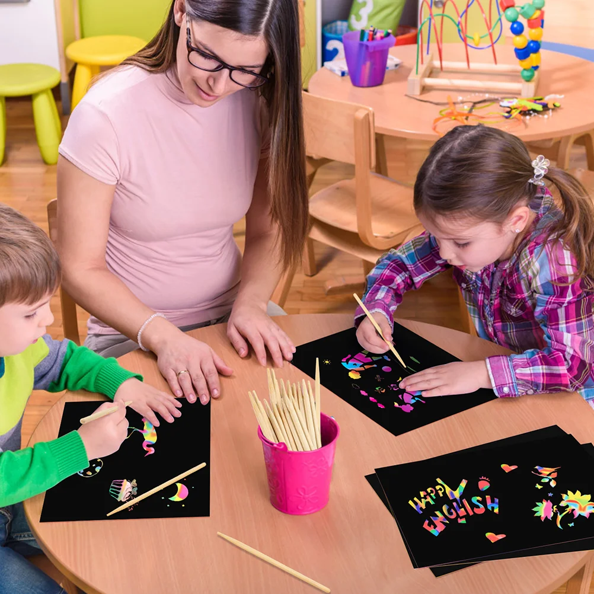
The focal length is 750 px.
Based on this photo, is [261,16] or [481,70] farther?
[481,70]

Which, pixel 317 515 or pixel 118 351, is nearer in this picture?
pixel 317 515

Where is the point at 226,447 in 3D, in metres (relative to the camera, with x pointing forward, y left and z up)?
(1.12, 0.11, -0.23)

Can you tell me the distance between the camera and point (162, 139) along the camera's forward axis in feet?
4.68

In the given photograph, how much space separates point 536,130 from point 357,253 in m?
0.66

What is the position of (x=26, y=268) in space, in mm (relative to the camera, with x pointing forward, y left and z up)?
(1062, 384, 40)

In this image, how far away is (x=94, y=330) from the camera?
1570mm

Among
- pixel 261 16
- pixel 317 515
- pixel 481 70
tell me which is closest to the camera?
pixel 317 515

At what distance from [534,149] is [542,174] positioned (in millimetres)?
1781

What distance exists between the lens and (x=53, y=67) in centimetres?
408

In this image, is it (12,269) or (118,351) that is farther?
(118,351)

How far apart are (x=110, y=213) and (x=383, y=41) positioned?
5.03ft

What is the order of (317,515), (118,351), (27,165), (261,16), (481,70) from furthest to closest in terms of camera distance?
1. (27,165)
2. (481,70)
3. (118,351)
4. (261,16)
5. (317,515)

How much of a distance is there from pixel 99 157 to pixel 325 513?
748mm

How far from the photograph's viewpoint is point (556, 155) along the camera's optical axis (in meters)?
2.95

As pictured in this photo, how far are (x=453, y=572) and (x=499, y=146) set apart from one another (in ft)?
2.49

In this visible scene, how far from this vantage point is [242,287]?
61.2 inches

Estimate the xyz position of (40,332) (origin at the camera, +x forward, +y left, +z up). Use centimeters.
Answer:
(112, 38, -5)

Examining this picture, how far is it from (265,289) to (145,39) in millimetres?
3565

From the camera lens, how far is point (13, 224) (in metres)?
1.08

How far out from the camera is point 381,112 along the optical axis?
2.48 meters

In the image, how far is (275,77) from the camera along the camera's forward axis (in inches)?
52.0

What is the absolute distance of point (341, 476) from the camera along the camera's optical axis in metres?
1.07
